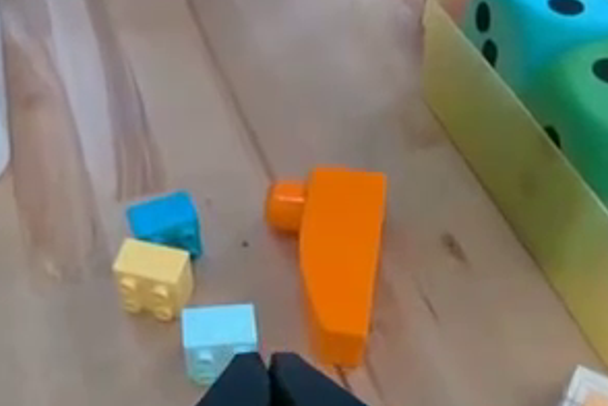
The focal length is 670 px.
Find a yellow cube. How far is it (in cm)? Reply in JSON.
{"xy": [152, 278], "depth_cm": 30.7}
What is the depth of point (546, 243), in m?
0.324
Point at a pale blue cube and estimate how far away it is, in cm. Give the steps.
Position in the image: (218, 340)
Opposite edges: (182, 348), (257, 341)
Apparent size = √((257 − 182)² + (348 − 341)²) = 75 px
Real size ≈ 3.2 cm
Depth = focal length × real size / apparent size = 670 × 3.2 / 75 = 28.6 cm
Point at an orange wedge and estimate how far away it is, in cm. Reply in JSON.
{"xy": [338, 253], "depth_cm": 30.9}
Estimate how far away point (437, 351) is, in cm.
31.4
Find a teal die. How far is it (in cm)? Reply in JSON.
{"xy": [567, 1], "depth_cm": 32.6}
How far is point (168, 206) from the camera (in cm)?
33.0
